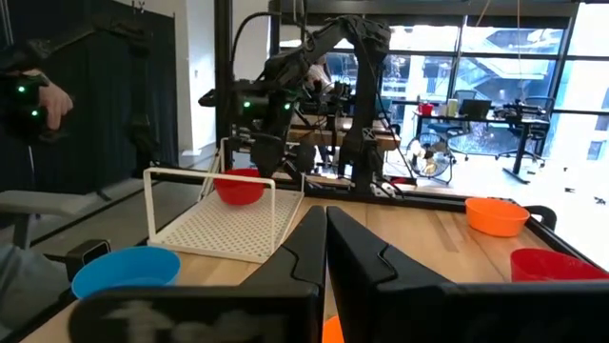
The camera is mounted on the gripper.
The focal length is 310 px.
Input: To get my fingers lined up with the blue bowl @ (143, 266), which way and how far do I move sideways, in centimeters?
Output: 23.4 left
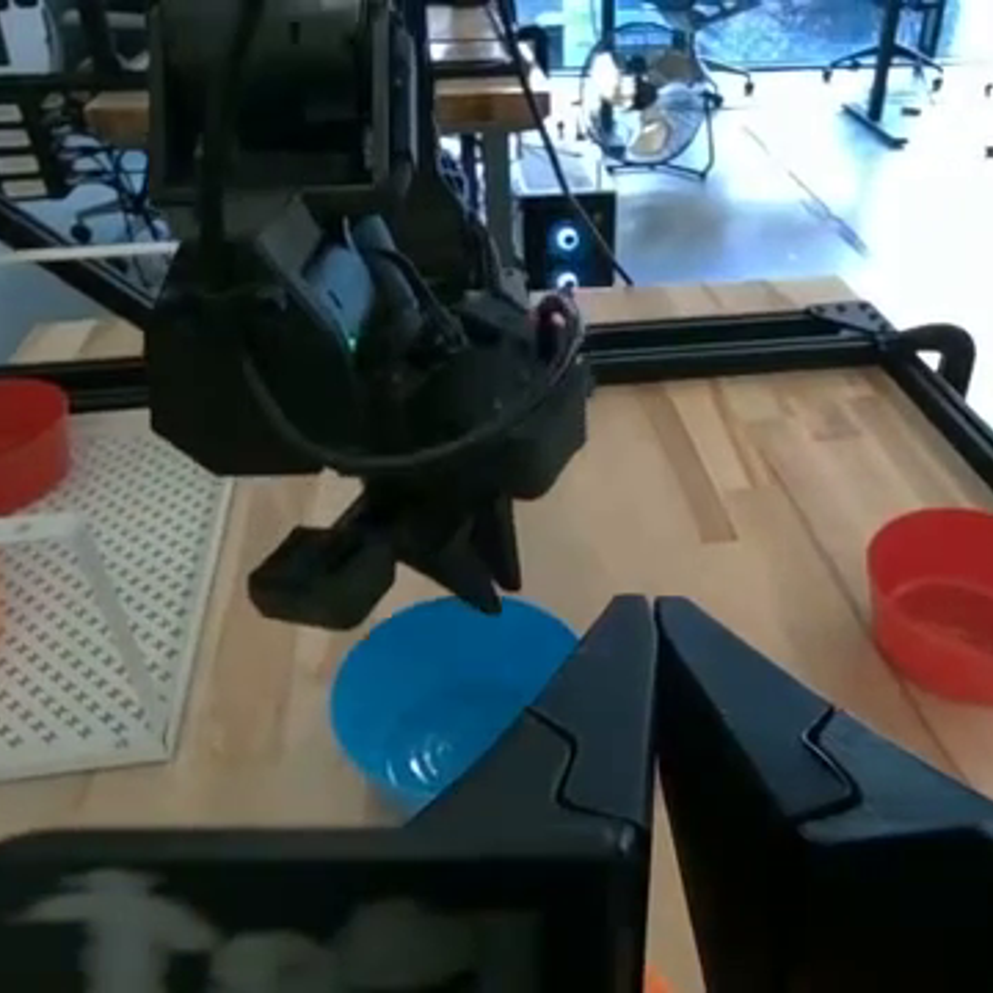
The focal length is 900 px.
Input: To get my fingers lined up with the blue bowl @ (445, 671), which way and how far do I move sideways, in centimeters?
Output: 8.1 left
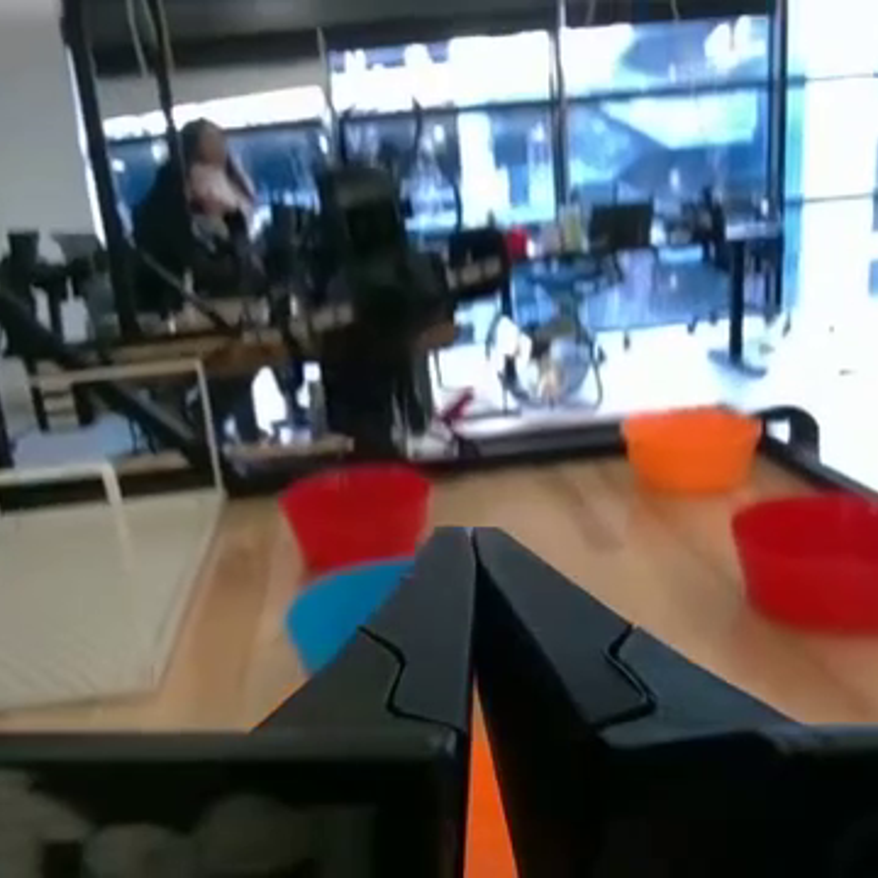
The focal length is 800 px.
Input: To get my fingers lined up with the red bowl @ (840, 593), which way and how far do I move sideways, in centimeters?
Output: 22.8 right
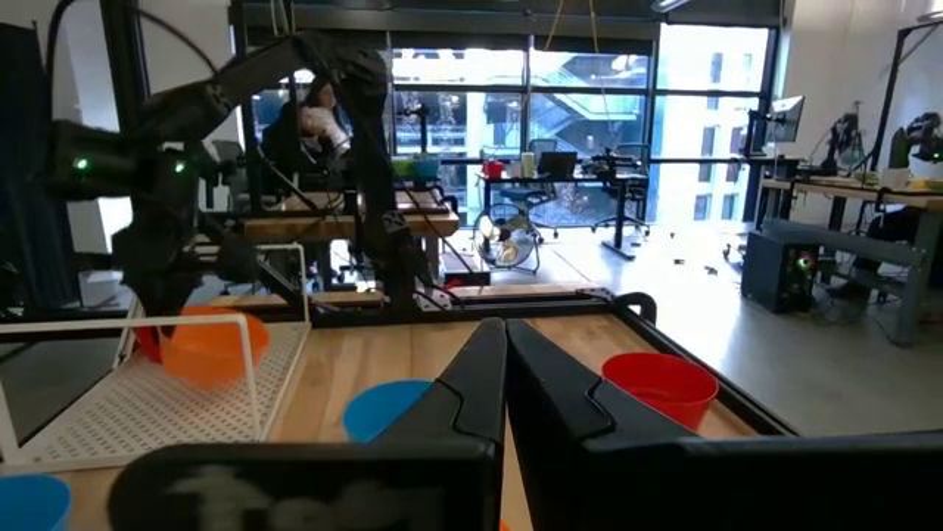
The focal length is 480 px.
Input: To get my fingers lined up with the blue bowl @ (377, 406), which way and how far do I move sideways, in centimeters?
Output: 10.3 left
